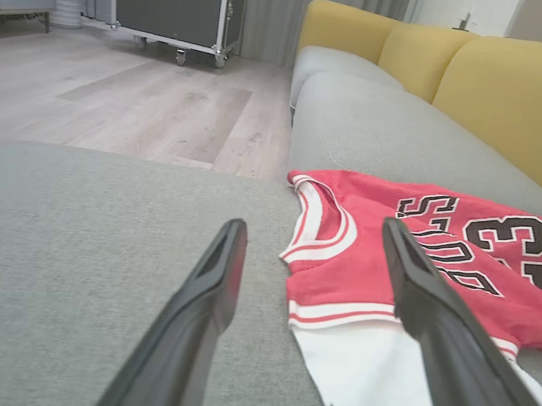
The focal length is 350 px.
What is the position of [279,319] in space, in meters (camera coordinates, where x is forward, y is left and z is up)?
(0.223, -0.006, -0.075)

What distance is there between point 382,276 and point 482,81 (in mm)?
1225

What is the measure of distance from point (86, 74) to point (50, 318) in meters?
1.987

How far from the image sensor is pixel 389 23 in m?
2.468

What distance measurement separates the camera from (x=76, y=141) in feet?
3.953

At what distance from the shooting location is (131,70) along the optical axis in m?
2.106

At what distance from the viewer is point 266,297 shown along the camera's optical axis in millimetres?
237

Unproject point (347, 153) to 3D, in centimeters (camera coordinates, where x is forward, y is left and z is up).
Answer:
(64.6, -14.6, 9.4)

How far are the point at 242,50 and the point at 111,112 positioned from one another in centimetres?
232.2

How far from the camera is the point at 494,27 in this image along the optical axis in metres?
1.653

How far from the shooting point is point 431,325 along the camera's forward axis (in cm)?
6.8

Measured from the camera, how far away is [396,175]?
0.600m

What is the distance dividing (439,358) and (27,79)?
6.521ft

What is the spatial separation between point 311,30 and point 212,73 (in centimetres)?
81.2

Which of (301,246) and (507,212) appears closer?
(301,246)

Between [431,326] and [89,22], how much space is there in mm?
3800

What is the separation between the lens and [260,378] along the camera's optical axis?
7.36 inches

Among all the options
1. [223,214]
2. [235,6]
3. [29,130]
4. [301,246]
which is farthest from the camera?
[235,6]

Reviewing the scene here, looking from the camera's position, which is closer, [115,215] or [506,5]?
[115,215]

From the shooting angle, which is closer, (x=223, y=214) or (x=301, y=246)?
(x=301, y=246)

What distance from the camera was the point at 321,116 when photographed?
2.897ft

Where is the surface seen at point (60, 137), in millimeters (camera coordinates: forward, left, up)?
(1206, 684, 216)

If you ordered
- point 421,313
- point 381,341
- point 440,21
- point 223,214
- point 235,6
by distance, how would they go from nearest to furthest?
point 421,313, point 381,341, point 223,214, point 440,21, point 235,6
